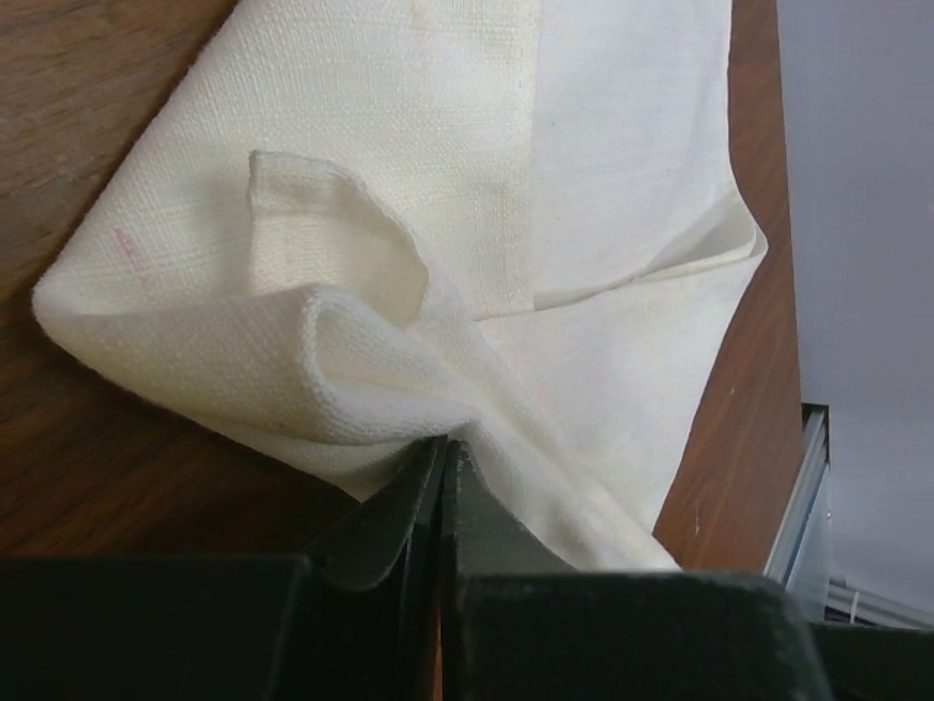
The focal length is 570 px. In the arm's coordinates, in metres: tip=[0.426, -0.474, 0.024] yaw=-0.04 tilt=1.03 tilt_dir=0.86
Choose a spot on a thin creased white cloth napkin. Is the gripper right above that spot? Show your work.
Thin creased white cloth napkin: at (400, 222)
Spot straight below the gripper: (425, 443)
Gap right in the picture ≈ -0.014 m
Gap up in the picture ≈ 0.056 m
Picture right, in the arm's axes = (cos(yaw), sin(yaw)) = (cos(-0.04), sin(-0.04)) = (0.999, -0.040)
Picture up, in the arm's axes = (-sin(yaw), cos(yaw)) = (0.040, 0.999)
Move = gap right × picture right + gap up × picture up = -0.014 × (0.999, -0.040) + 0.056 × (0.040, 0.999) = (-0.012, 0.057) m
New position = tip + move = (0.426, -0.474) + (-0.012, 0.057) = (0.414, -0.417) m
Distance to move = √((-0.012)² + 0.057²) = 0.058 m
Lined up (within 0.02 m)? 0.058 ≥ 0.02, so no
